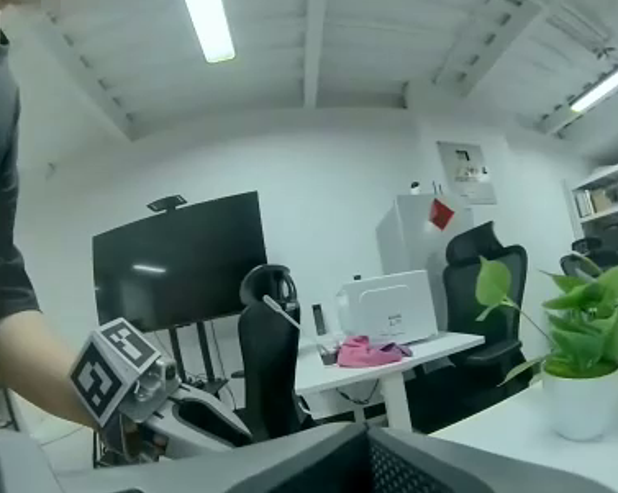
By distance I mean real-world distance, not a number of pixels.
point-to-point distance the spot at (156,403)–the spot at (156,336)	6.3 feet.
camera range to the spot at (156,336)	5.7 feet.
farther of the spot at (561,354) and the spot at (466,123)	The spot at (466,123).
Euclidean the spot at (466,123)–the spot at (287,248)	6.5 feet.
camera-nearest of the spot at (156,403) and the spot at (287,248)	The spot at (156,403).
